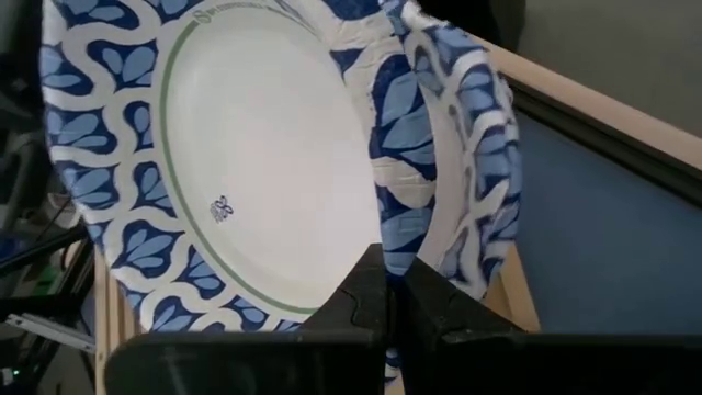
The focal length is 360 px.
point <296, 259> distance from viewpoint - 17 cm.
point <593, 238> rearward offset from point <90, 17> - 14 cm.
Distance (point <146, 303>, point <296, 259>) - 7 cm.
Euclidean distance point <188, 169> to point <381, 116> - 14 cm.
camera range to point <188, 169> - 19 cm.
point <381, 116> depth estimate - 8 cm.
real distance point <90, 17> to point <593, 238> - 36 cm.
